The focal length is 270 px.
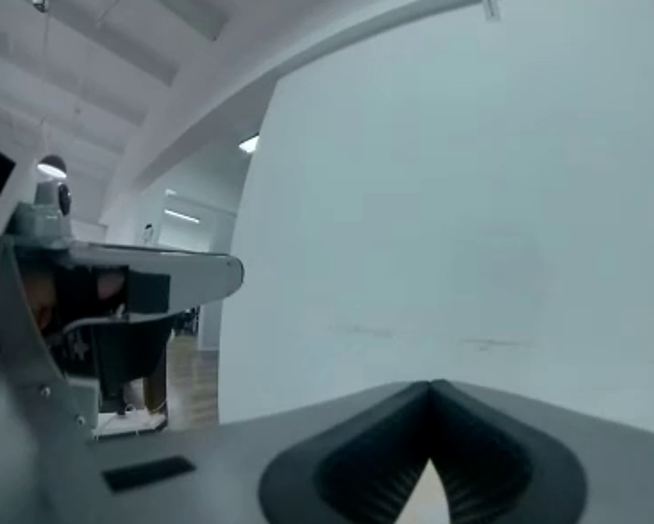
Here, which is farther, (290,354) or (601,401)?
(290,354)

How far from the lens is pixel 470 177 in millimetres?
533

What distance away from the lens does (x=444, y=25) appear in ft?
2.20

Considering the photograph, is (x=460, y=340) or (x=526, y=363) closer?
(x=526, y=363)

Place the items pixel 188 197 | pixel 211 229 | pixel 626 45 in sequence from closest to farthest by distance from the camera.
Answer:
pixel 626 45 < pixel 188 197 < pixel 211 229

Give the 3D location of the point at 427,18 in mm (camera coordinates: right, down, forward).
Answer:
(290, -889, 724)

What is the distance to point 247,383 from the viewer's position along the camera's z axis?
0.95 m

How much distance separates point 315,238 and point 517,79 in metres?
0.72

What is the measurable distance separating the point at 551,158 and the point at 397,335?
531 millimetres

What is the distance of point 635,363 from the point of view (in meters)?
0.26

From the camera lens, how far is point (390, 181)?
683 mm

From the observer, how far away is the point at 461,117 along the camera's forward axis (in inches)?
22.56

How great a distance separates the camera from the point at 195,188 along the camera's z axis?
4.63m

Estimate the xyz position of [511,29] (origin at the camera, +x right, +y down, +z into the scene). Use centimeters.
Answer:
(48.0, -70.2, 50.5)

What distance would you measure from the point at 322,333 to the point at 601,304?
2.179 ft

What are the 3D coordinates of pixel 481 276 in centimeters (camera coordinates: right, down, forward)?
(30.8, 3.3, 48.5)

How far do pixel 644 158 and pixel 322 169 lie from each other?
2.880 feet

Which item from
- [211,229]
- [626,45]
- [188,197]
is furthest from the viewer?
[211,229]

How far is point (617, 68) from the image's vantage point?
0.30 meters

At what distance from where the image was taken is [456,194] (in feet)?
1.81

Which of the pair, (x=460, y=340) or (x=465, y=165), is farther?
(x=465, y=165)

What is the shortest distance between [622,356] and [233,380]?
1166mm

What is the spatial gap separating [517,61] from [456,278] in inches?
24.28
